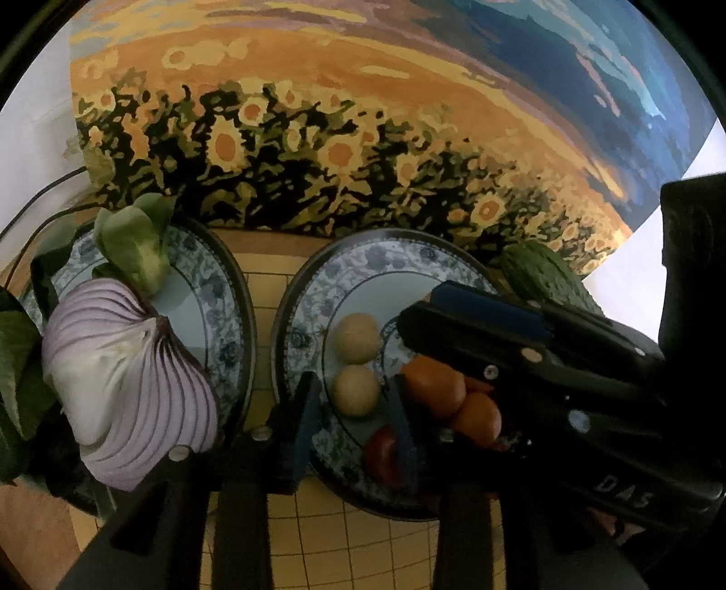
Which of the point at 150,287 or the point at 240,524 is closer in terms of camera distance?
the point at 240,524

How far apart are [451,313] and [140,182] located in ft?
0.605

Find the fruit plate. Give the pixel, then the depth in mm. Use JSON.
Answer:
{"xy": [313, 291], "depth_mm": 149}

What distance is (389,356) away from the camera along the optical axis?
0.155 meters

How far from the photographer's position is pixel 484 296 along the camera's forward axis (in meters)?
0.110

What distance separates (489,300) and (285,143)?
126 mm

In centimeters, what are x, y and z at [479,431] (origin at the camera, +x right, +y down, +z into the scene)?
(6.3, 6.0, 11.5)

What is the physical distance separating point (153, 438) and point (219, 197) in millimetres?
137

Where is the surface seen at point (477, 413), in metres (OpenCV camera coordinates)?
(0.062, 0.051, 0.119)

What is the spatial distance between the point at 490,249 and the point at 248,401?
210 millimetres

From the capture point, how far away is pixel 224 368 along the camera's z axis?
118 mm

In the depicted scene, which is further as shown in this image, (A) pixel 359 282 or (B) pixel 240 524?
(A) pixel 359 282

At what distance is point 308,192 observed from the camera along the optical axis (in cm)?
15.4

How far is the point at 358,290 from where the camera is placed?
165 millimetres

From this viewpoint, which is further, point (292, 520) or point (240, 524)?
point (292, 520)

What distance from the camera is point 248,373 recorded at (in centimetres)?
11.8

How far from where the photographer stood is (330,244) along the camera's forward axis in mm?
155

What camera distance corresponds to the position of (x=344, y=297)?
0.159 metres
